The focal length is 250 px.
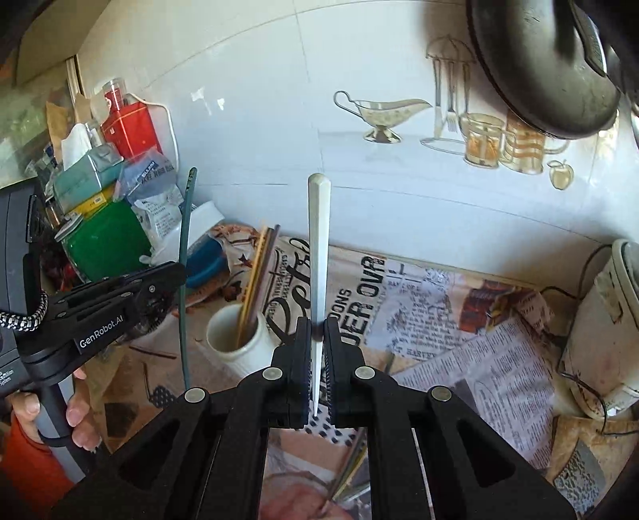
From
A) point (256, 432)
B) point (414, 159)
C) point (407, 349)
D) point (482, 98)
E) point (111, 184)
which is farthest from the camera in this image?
point (111, 184)

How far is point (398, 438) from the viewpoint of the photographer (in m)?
0.049

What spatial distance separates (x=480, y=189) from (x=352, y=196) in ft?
0.670

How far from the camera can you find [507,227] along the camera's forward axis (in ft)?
0.955

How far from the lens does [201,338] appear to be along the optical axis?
1.354ft

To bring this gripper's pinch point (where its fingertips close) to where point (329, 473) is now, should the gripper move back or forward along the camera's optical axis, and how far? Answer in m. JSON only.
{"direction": "forward", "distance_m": 0.098}

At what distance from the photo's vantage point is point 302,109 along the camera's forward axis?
316 mm

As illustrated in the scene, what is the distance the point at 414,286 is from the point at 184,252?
1.260 ft

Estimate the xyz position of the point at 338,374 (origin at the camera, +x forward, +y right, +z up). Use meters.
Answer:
(0.078, 0.009, -0.038)

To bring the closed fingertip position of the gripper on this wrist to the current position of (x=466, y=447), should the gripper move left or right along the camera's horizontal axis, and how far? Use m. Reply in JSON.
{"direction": "right", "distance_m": 0.044}

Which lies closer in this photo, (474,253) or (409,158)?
(409,158)

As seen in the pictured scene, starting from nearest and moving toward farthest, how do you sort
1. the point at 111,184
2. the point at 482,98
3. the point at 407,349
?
the point at 482,98
the point at 407,349
the point at 111,184

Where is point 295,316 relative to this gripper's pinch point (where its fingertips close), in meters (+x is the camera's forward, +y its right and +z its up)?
(0.293, -0.030, -0.054)

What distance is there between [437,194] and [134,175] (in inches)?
21.76

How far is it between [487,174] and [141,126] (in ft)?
2.256

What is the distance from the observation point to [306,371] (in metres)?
0.081

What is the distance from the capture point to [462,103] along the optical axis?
0.215 m

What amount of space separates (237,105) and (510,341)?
61.2cm

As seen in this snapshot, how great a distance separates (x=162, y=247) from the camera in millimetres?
386

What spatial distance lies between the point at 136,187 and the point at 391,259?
49.1 centimetres

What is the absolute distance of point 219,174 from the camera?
0.473m

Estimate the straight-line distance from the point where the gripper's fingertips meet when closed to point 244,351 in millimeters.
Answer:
190

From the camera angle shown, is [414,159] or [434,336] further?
[434,336]

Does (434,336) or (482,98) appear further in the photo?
(434,336)

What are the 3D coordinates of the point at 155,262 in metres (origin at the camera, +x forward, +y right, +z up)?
(0.397, -0.296, 0.003)

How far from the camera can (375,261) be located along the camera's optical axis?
41.1 centimetres

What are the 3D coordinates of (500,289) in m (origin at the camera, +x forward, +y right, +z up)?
(0.330, 0.322, -0.044)
